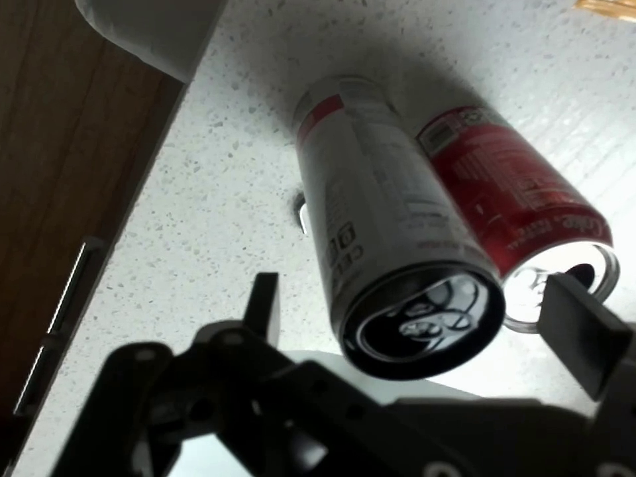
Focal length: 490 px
Input: How far apart are the red can seen at (x=515, y=186) and point (x=342, y=126) in real space, point to point?
1) 50 millimetres
2) 32 millimetres
3) 79 millimetres
4) 124 millimetres
Output: 3) 79 millimetres
Input: How far apart are point (x=142, y=414) and point (x=38, y=333) in real space, point to point?
1) 1742 millimetres
2) 911 millimetres
3) 3330 millimetres
4) 6365 millimetres
Output: 1) 1742 millimetres
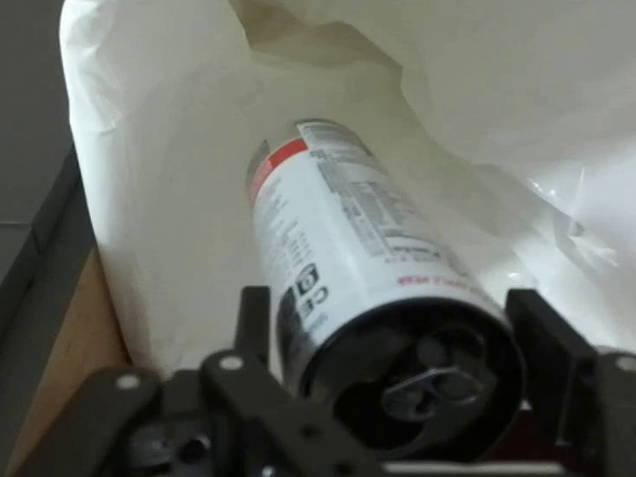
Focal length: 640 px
Input: How far apart are the white can seen at (x=349, y=231) and the liner seen at (x=159, y=240) in real space, point to point?
1) 125 millimetres
2) 202 millimetres
3) 77 millimetres
4) 48 millimetres
Output: 2) 202 millimetres
Input: How far apart are point (x=155, y=223) and point (x=629, y=330) in real space, point to point?
1) 426 millimetres
2) 300 millimetres
Output: 2) 300 millimetres
